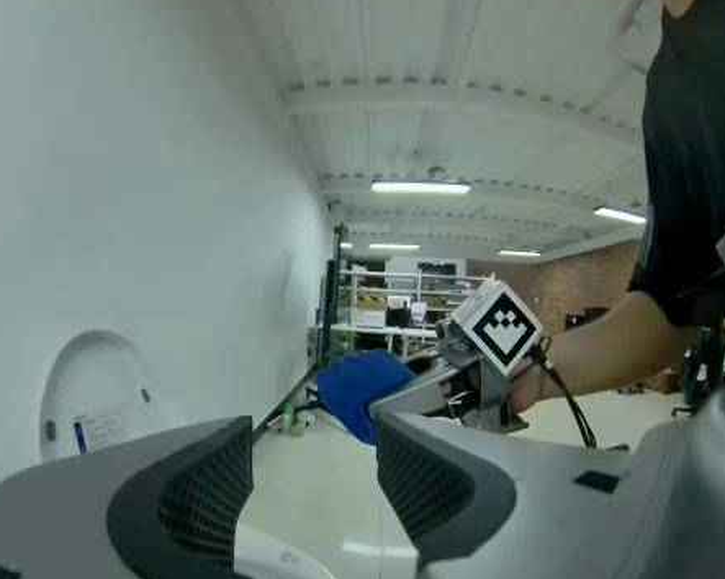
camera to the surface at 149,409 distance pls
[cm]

45.9cm

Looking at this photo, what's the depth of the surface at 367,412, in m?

0.227m

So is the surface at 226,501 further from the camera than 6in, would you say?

no

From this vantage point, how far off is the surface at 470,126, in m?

2.548m

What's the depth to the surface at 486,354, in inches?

9.4in

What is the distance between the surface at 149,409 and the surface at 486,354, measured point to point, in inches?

29.6in

